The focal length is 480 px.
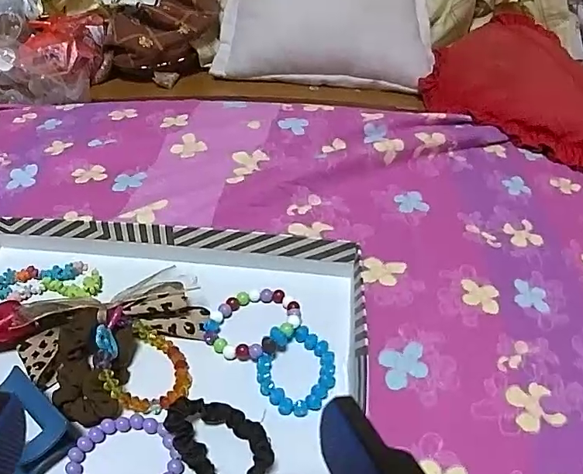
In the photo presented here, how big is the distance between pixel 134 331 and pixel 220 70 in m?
0.640

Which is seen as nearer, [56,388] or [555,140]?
[56,388]

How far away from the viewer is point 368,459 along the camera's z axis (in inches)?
3.65

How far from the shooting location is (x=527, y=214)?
477mm

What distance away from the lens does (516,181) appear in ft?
1.733

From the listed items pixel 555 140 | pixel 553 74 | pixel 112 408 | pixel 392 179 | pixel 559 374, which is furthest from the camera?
pixel 553 74

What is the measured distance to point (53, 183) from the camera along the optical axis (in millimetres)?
486

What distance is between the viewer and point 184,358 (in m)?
0.304

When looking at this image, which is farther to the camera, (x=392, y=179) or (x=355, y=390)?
(x=392, y=179)

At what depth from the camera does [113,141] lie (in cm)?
56.5

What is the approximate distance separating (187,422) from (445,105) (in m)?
0.633

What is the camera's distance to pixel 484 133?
58.9 cm

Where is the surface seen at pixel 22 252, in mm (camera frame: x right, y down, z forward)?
(-242, 12, 381)

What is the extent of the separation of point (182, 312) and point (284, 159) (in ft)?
0.786

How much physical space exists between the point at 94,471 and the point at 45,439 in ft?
0.118

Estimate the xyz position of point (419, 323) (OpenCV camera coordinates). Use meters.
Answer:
(0.100, 0.063, 0.351)

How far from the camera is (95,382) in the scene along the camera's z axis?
0.263m

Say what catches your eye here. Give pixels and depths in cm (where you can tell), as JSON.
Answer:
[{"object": "amber bead bracelet", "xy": [152, 373]}, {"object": "leopard-print bow", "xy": [66, 337], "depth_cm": 28.1}, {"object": "red frilled cushion", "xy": [538, 102], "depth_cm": 62.0}, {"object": "brown scrunchie", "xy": [84, 388], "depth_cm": 26.0}, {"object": "turquoise bead bracelet", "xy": [294, 368]}, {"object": "white pillow", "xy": [325, 3], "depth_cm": 80.6}]
